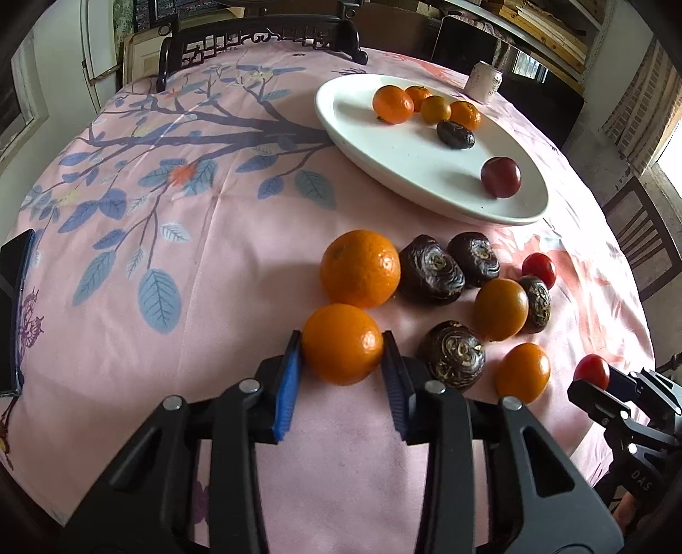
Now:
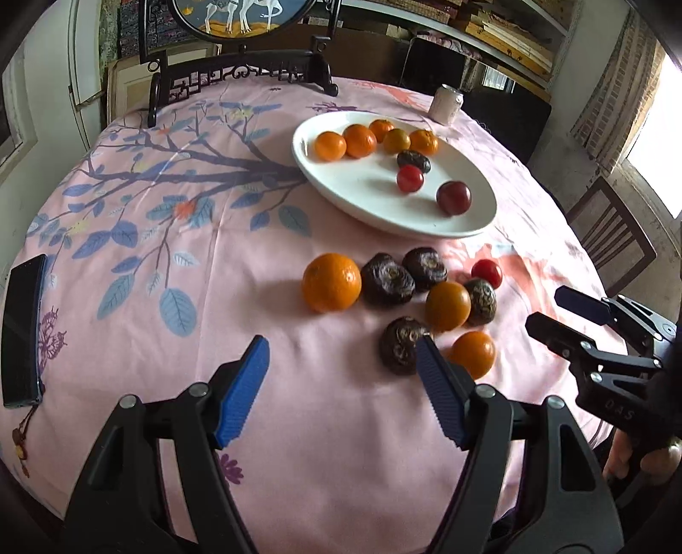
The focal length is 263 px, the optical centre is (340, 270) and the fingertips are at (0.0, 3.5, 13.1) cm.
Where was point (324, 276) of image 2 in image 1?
[352, 259]
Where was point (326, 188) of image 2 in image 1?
[358, 150]
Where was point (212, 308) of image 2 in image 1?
[201, 297]
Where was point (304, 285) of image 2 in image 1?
[323, 271]
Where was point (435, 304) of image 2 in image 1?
[489, 307]
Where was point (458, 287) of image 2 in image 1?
[514, 286]
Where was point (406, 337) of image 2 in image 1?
[454, 351]
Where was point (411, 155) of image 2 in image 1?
[452, 126]
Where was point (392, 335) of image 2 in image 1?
[435, 347]
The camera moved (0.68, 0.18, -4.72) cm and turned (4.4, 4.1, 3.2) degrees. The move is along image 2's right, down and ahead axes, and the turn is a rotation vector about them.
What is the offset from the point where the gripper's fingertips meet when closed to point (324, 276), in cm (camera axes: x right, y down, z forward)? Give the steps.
In image 1: (352, 259)
Lens distortion: small
Without the rotation = (352, 259) rotated by (-4.4, -4.1, -3.2) degrees = (333, 279)
Shift in x = 333 - 324 = 9 px, too small to triangulate
Depth by eye ~ 16.4 cm
Right of the camera = (x - centre x) * depth / focal length = (324 - 340) * 16.4 / 263 = -1.0 cm
Down from the camera = (y - centre y) * depth / focal length = (276 - 270) * 16.4 / 263 = 0.4 cm
From the fingertips = (right, down, depth) - fingertips = (-1.0, 0.4, 16.4) - (0.0, 3.5, 13.1) = (-1.0, -3.1, 3.3) cm
Is that point where the fingertips would close? no
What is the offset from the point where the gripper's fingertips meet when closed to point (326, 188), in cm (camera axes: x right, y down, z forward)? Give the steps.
In image 1: (358, 150)
Lens distortion: too large to triangulate
Depth by eye ~ 20.9 cm
Right of the camera ~ -1.2 cm
Down from the camera ~ -6.8 cm
From the fingertips = (right, down, depth) - fingertips = (-1.2, -6.8, 20.9) - (0.0, 3.5, 13.1) = (-1.2, -10.3, 7.8) cm
Is that point where the fingertips would close? no
